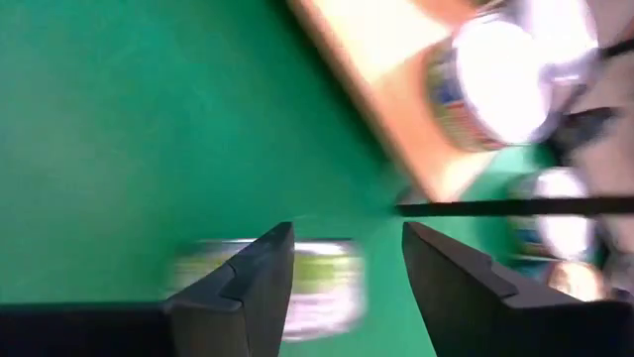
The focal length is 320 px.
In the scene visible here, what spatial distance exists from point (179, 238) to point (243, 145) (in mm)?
65

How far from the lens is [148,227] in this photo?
0.553 ft

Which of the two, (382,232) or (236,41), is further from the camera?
(382,232)

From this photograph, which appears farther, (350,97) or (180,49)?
(350,97)

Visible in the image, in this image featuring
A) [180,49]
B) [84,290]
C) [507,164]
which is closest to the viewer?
[84,290]

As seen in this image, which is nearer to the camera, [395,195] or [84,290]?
[84,290]

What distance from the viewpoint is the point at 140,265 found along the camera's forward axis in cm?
16.5

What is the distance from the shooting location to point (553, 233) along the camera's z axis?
0.279 metres

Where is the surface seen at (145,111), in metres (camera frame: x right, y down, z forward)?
(-0.097, -0.037, 0.175)

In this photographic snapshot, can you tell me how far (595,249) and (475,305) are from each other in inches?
15.93

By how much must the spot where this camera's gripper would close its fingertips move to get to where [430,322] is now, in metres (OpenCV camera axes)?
(0.019, 0.020, -0.023)

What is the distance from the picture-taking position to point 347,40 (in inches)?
7.40

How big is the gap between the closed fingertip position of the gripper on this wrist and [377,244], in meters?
0.131

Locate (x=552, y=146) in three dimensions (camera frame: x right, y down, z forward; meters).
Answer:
(0.244, -0.035, 0.337)

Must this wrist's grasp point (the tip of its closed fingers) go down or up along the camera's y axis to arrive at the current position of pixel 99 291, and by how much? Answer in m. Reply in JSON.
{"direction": "down", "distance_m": 0.036}

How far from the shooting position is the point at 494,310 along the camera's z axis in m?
0.059

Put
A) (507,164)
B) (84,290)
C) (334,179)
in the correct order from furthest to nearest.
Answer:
(507,164), (334,179), (84,290)

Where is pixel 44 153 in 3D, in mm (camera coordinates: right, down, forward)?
(-134, -12, 153)

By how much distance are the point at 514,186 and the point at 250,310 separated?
322 mm

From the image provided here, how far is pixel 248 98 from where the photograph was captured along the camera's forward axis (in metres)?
0.203

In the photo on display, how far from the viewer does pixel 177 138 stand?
18.1cm

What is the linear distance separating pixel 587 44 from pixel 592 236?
0.728 ft

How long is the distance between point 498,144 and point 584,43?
14.4 centimetres

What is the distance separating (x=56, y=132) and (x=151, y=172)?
46 millimetres

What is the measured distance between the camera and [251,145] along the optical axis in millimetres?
200

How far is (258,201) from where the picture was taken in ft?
0.649

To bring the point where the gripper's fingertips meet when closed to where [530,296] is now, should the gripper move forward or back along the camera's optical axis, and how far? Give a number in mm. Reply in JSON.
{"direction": "back", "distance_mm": 51}
